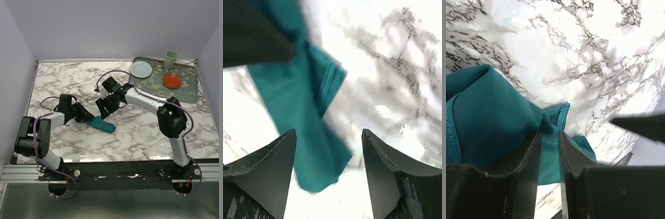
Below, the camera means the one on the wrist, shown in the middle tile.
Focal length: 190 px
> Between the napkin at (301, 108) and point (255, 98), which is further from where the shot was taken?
point (255, 98)
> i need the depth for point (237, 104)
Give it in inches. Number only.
9.5
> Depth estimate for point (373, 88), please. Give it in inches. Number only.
6.7
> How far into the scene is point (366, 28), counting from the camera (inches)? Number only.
6.0
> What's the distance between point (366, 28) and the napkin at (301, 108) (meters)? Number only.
0.089
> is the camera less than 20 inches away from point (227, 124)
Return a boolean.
true
